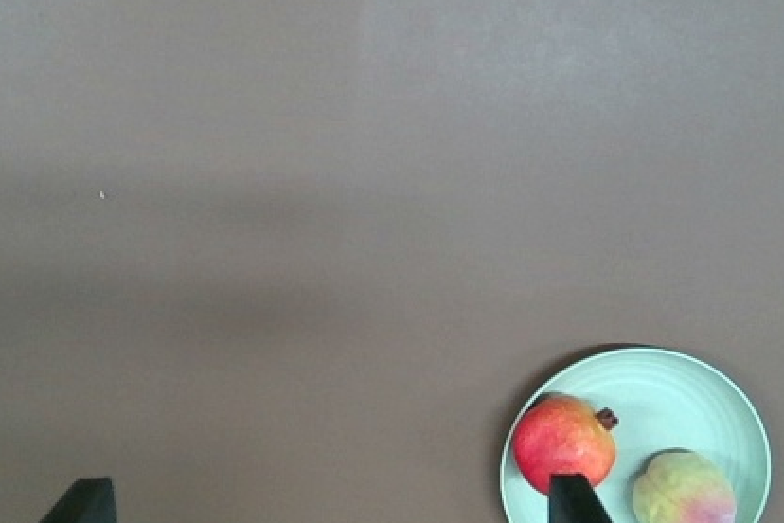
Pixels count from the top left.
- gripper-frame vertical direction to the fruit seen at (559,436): down
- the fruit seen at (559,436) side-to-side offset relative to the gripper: 15 cm to the right
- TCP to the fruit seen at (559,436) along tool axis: 39 cm
